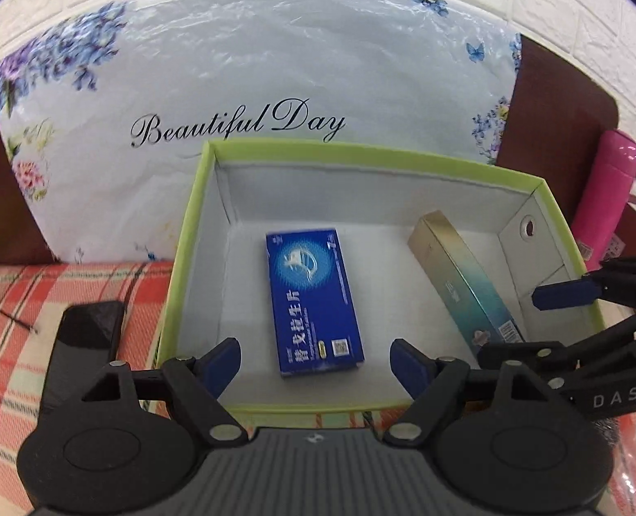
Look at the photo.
Q1. From the spot at (253,15), how far is the spot at (268,133)? Give it in cm. Leave out the unit.
A1. 9.4

Q2. The spot at (467,142) farther than the spot at (253,15) by? Give it in cm. Leave out the unit.
A2. 7.9

Q3. What distance separates the spot at (285,290) from the camera? Give it in cm. Leave out the unit.
A3. 21.3

Q4. Roughly how far is the spot at (389,117) from the spot at (393,86) in the actual scene? Give it in cm. Leave out the unit.
A4. 2.6

